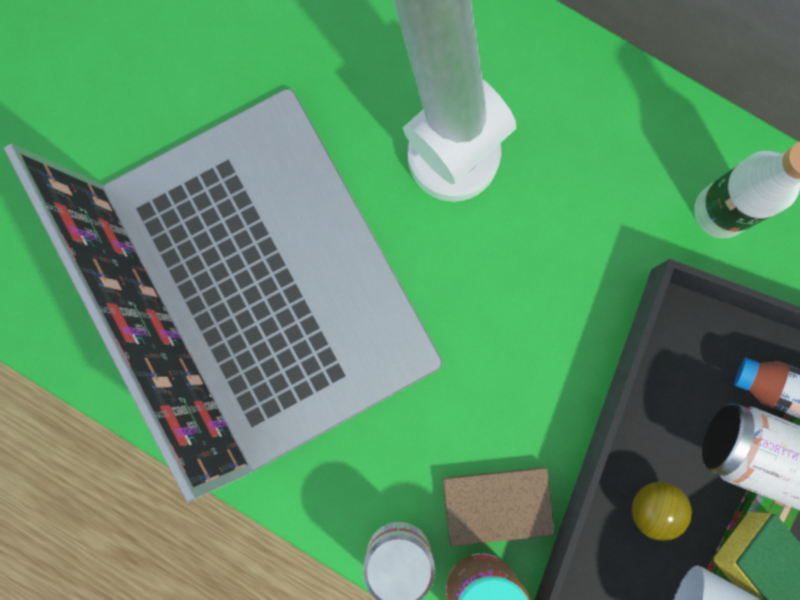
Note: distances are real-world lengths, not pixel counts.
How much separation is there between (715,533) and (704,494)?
4.1 cm

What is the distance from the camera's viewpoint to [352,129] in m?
1.115

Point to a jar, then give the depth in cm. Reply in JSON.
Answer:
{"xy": [755, 452], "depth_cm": 95.1}

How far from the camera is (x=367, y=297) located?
108.3 centimetres

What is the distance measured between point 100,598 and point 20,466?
27.9 centimetres

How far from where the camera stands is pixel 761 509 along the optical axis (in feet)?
3.394

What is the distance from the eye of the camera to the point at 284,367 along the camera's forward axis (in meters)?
1.074

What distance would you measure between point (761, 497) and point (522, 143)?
441mm

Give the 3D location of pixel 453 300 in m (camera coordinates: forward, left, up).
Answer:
(1.095, -0.057, -0.001)

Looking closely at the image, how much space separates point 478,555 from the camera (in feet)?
3.433

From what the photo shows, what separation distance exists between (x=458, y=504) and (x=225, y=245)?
1.189 ft

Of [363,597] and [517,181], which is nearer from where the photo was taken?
[517,181]

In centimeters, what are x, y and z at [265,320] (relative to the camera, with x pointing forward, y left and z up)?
(107.9, 14.1, -2.1)

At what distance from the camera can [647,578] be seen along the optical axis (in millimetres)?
1061

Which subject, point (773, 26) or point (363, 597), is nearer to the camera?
point (773, 26)

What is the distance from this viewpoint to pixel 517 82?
1121 millimetres

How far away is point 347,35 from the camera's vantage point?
44.36 inches

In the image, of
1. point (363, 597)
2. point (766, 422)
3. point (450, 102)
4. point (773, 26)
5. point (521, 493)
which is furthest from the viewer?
point (363, 597)

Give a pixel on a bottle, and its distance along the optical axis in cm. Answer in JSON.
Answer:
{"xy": [772, 384], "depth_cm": 101.2}
